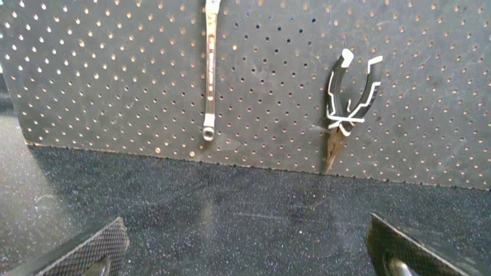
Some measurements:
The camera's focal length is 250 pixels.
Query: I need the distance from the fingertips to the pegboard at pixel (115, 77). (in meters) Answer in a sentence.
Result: It measures 0.316 m.
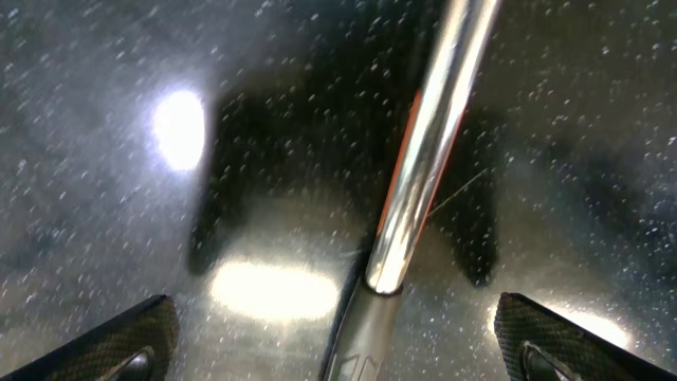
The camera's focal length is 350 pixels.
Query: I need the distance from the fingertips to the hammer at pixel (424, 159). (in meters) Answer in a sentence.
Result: It measures 0.047 m.
